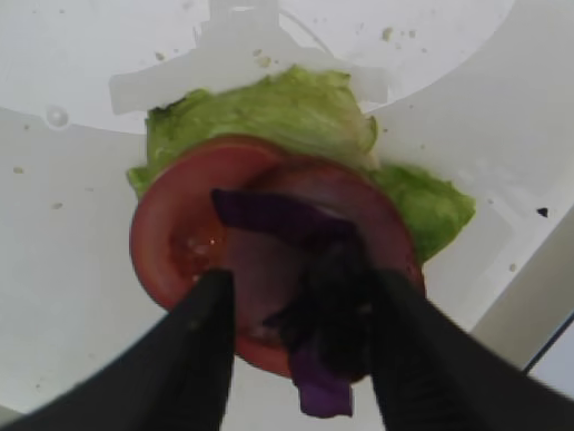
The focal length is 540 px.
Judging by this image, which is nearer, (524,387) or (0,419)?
(524,387)

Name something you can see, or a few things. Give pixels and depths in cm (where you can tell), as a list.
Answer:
- purple cabbage (303,282)
- tomato slice (182,237): 16.1 cm
- tray (42,310): 20.1 cm

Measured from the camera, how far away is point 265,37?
0.541ft

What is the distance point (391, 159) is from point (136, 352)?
12.2cm

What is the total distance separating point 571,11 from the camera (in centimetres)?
16.8

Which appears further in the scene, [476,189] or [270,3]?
[476,189]

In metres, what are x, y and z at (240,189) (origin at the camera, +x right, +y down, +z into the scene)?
(-0.013, -0.007, 0.152)

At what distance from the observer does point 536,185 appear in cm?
19.4

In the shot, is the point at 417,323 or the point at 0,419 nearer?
the point at 417,323

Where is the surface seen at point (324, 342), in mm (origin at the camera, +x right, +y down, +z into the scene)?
(9, 29, 129)

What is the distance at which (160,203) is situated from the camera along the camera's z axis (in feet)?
0.509

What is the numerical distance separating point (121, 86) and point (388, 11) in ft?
0.281

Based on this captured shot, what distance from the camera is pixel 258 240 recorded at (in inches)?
5.78

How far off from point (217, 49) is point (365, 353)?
0.325 feet

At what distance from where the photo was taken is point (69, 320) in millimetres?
204

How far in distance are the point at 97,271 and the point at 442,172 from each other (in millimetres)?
126

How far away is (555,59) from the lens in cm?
17.5

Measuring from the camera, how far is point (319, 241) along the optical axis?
0.452ft
